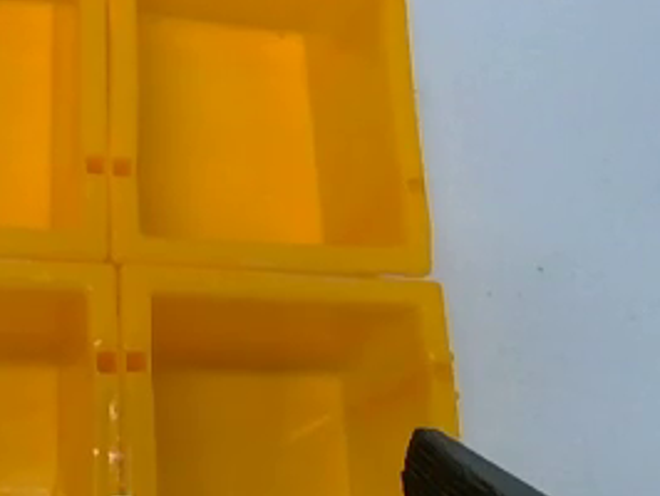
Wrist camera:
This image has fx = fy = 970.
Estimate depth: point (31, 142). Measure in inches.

16.0 in

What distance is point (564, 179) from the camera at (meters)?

0.507 m

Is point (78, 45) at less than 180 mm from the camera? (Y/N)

N

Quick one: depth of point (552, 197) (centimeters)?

50.0 cm

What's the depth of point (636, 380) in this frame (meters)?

0.478 m

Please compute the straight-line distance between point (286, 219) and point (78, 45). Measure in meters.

0.130 m

